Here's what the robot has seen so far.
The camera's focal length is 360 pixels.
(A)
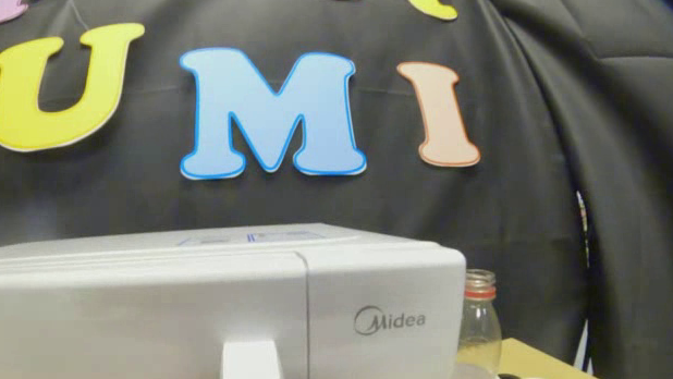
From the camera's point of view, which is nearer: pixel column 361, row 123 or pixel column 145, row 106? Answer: pixel column 145, row 106
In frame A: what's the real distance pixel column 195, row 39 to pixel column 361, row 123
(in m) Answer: 0.397
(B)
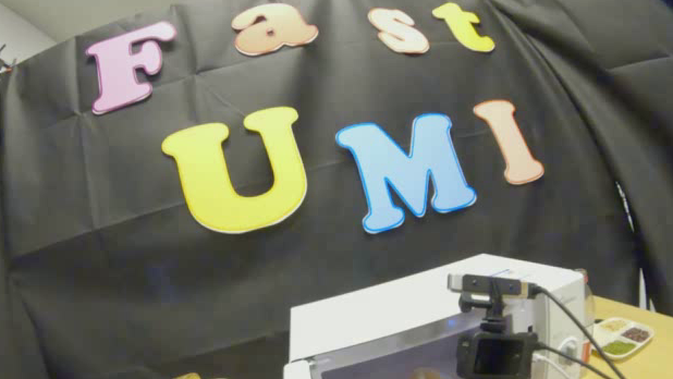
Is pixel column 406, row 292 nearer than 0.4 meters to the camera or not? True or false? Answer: False.
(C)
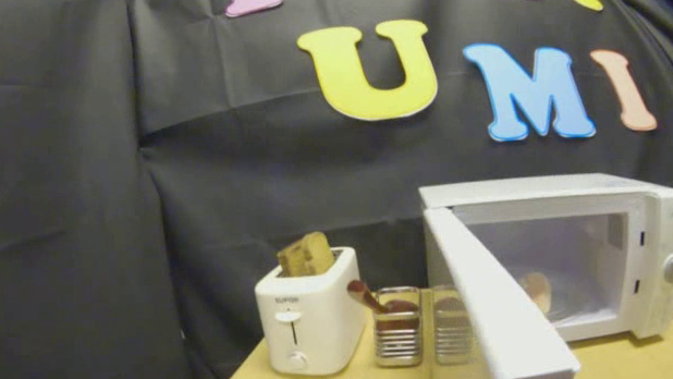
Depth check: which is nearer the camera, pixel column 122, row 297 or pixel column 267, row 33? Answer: pixel column 122, row 297
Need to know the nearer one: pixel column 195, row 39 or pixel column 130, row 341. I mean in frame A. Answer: pixel column 130, row 341
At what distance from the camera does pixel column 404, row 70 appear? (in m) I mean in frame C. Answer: 0.867
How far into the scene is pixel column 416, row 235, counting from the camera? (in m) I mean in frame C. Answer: 0.843
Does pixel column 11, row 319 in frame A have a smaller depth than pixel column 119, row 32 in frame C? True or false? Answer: True.
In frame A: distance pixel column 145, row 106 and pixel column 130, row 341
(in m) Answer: 0.583
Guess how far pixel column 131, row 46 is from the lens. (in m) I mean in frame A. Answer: 0.578
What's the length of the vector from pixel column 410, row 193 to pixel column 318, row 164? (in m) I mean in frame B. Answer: 0.249
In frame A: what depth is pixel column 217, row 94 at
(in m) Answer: 0.618
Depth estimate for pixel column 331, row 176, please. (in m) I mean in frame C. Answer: 0.863
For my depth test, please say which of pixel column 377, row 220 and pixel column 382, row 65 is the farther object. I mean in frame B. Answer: pixel column 382, row 65
